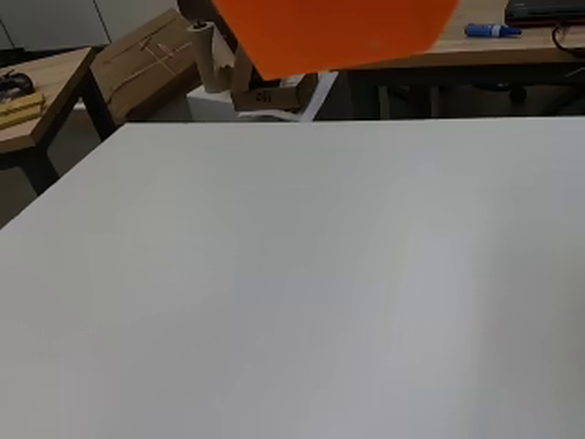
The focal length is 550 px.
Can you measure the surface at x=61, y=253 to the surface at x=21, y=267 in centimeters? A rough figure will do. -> Approx. 4 cm.
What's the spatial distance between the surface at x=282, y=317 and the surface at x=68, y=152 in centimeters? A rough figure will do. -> Approx. 258 cm.
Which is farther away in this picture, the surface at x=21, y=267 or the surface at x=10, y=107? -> The surface at x=10, y=107.
